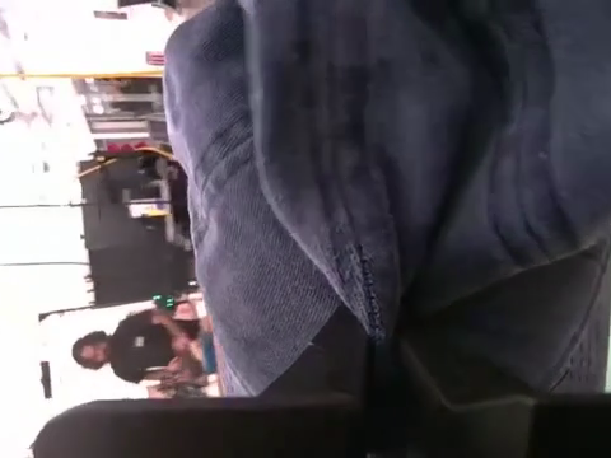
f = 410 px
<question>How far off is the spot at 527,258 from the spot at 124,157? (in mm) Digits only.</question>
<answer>3377</answer>
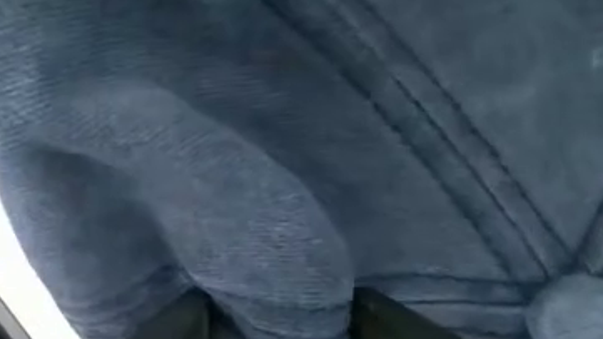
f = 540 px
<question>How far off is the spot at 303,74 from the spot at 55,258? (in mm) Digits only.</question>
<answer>53</answer>
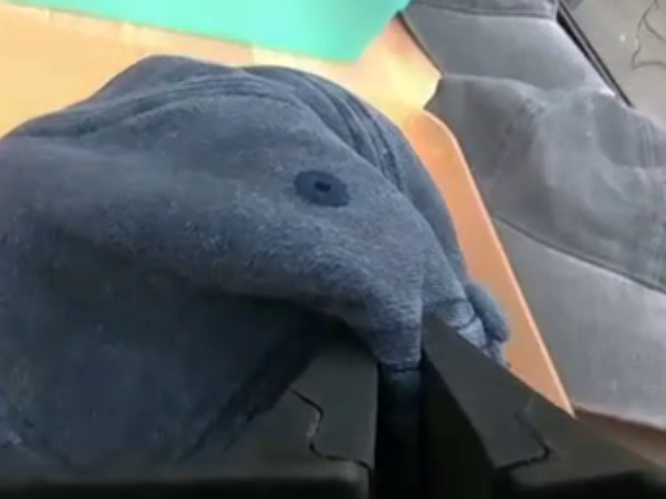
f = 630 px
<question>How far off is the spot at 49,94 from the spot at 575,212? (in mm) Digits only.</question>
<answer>239</answer>
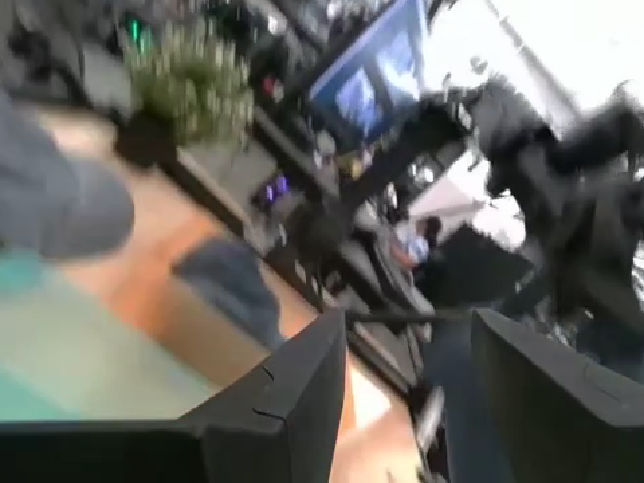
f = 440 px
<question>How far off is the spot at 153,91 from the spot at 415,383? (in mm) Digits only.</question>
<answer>677</answer>
